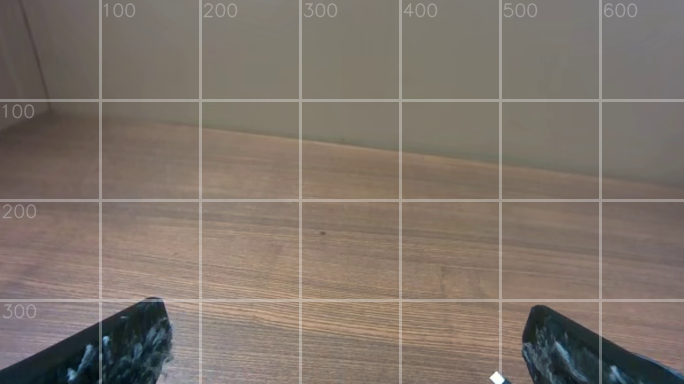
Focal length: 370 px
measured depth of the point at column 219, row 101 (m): 0.62
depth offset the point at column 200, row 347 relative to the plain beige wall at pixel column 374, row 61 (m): -0.29
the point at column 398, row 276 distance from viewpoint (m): 0.36
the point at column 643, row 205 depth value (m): 0.54
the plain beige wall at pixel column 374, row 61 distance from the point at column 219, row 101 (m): 0.26
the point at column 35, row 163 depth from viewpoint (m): 0.48
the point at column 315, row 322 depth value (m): 0.31
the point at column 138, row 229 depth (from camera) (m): 0.39
